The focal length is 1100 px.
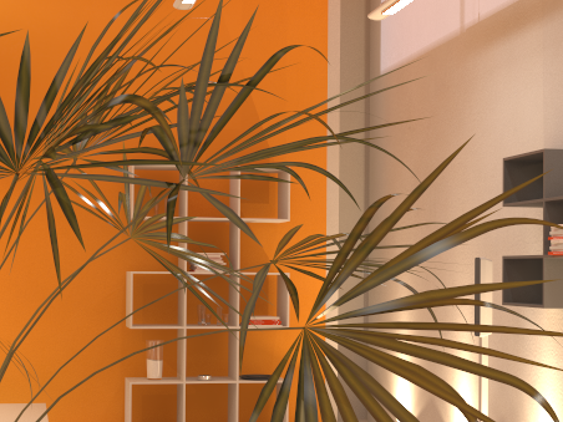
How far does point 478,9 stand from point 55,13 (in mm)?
3220

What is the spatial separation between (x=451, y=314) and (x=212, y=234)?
6.86 ft

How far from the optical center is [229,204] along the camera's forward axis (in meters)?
8.48

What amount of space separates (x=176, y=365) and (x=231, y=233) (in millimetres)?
1092

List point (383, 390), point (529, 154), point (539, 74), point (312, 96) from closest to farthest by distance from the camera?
1. point (383, 390)
2. point (529, 154)
3. point (539, 74)
4. point (312, 96)

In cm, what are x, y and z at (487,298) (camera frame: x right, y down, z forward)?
(116, 49, 628)

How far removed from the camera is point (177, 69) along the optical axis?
8.50 metres

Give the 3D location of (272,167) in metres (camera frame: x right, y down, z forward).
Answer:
(-0.03, -0.12, 3.02)

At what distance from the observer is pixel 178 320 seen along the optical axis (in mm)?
8298

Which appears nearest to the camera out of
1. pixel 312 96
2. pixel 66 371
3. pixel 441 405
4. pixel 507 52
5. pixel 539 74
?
pixel 539 74

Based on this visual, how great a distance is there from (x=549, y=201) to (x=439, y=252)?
3273mm

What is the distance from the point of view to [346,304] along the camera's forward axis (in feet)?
30.3

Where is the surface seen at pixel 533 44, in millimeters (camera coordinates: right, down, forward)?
(1401, -926, 6247)

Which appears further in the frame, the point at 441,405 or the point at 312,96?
the point at 312,96

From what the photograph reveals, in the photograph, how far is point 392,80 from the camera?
8594 mm

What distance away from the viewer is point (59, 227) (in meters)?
8.24

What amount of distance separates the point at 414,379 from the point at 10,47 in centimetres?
663

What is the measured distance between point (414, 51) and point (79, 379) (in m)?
3.47

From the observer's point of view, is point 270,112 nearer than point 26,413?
No

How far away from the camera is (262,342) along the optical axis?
854 centimetres

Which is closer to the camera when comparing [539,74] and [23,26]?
[539,74]

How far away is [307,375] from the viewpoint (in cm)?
232

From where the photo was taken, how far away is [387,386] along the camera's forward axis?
853cm
